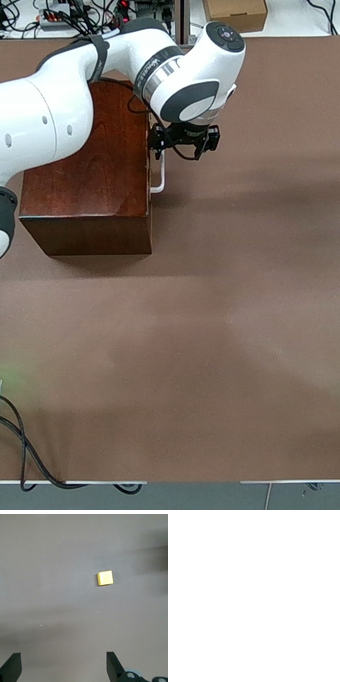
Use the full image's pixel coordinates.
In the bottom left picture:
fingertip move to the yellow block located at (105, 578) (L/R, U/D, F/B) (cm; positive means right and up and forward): +13.7, +10.5, +40.2
